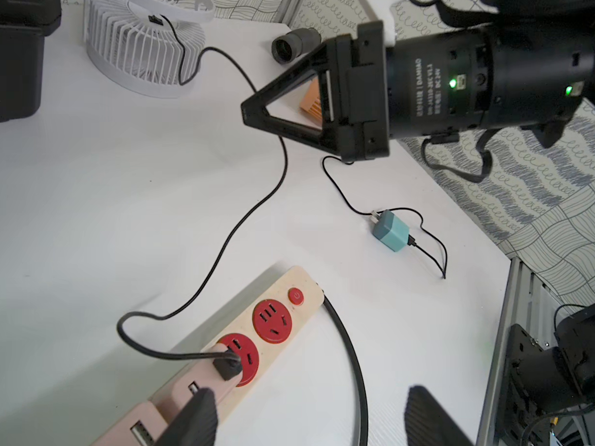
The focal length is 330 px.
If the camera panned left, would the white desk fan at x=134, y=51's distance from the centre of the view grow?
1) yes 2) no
2
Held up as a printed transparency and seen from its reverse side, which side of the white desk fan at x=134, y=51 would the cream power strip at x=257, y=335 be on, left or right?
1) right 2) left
2
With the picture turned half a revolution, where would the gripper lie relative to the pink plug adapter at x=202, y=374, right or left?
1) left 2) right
1
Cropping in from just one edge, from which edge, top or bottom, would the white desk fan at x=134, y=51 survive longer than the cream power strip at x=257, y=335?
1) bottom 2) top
1
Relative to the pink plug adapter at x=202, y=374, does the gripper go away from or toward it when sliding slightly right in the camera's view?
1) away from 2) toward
1
